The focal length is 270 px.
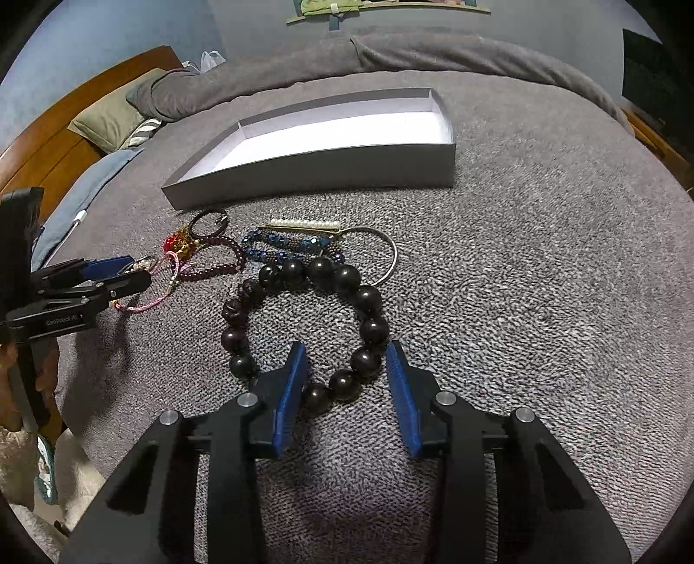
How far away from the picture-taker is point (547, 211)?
0.142 m

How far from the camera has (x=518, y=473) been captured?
46 mm

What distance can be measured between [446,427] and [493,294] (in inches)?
3.21

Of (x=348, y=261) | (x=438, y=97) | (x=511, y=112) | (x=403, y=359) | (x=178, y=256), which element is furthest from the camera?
(x=511, y=112)

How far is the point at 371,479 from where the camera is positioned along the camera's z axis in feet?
0.307

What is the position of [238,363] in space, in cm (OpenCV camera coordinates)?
(-5.3, 4.0, 12.5)

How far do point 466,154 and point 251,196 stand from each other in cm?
20.0

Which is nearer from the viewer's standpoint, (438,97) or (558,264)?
(558,264)

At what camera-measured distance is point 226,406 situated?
0.237 feet

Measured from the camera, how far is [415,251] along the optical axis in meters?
0.147

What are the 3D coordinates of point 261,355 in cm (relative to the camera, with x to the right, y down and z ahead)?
(-4.4, 3.8, 13.4)

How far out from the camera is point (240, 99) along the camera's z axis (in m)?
0.663

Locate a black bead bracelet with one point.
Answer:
(369, 300)

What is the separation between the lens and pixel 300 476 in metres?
0.099

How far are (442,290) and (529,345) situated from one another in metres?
0.055

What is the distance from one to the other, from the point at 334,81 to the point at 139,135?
0.936 meters

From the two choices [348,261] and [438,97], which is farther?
[438,97]

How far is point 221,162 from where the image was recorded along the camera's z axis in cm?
31.7

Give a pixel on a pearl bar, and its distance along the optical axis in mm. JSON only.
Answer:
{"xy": [304, 224], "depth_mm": 178}
